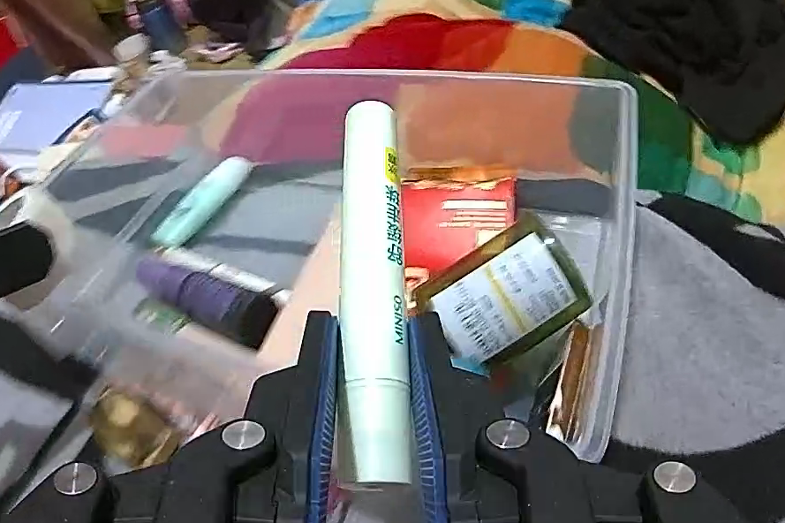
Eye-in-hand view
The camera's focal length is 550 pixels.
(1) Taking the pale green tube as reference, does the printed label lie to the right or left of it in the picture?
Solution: right
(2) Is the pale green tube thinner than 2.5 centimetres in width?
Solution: yes
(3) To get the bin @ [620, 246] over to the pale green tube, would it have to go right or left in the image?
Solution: left
